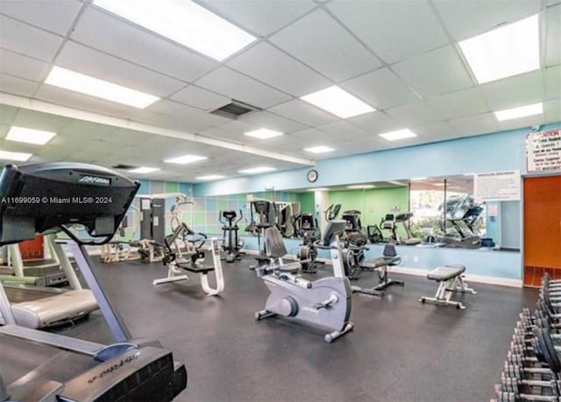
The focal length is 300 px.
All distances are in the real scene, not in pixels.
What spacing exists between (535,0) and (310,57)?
1.60 m

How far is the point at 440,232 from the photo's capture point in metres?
6.31

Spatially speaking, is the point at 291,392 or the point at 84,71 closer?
the point at 291,392

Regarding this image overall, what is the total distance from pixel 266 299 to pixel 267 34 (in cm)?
342

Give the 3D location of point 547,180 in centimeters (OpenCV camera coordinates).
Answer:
(491, -37, 561)

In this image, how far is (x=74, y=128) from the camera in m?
4.54

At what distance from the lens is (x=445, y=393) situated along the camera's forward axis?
2.07 metres

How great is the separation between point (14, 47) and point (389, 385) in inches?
157

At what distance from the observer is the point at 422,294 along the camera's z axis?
181 inches

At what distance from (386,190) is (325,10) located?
556 centimetres

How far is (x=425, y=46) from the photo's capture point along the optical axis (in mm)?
2600

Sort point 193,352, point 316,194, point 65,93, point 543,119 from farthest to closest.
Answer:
point 316,194, point 543,119, point 65,93, point 193,352

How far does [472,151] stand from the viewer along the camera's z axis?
547cm

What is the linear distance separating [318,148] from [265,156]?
1244mm

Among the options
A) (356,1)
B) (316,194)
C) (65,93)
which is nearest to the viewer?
(356,1)

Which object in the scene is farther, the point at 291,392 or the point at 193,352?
the point at 193,352

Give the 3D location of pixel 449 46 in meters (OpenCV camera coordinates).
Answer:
(1.44, -1.32, 2.60)

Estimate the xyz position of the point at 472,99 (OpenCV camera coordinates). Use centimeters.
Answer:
(238, -126, 377)

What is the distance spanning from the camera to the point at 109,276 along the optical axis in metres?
6.19

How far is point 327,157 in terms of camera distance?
7.33m

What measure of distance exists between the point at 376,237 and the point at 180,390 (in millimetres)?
6230

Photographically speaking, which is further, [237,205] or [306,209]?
[237,205]

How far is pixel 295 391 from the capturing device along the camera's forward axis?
2104mm
